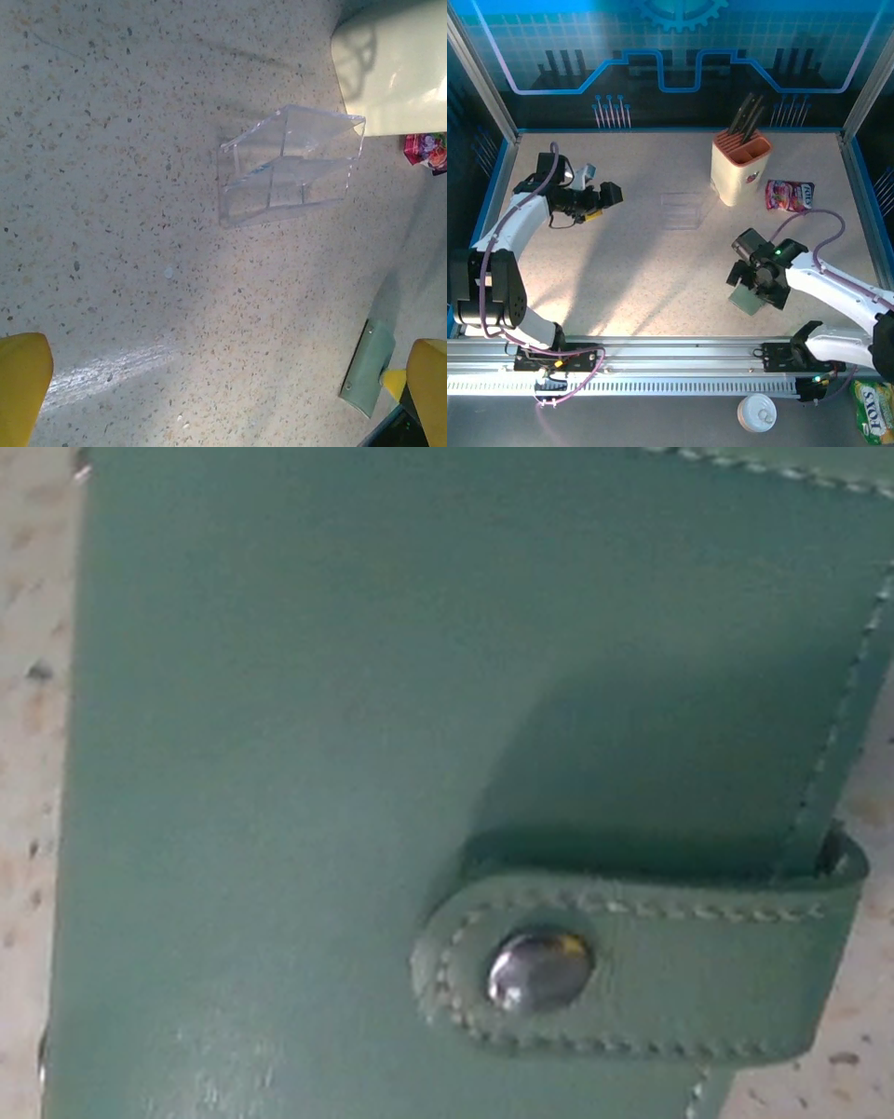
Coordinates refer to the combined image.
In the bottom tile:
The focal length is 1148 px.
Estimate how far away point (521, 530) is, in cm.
9.6
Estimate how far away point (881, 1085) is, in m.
0.138
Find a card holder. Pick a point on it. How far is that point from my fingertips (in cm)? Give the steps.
Where the fingertips would meet: at (435, 1114), depth ≈ 9.3 cm
Card holder: at (445, 884), depth ≈ 10.9 cm
Forward = object depth - fingertip depth = 10.9 - 9.3 = 1.6 cm
Right of the fingertips ≈ 0.1 cm
Down from the fingertips ≈ -1.6 cm
Distance = √(forward² + right² + down²) = √(1.6² + 0.1² + (-1.6)²) = 2.3 cm
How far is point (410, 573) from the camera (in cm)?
9.7
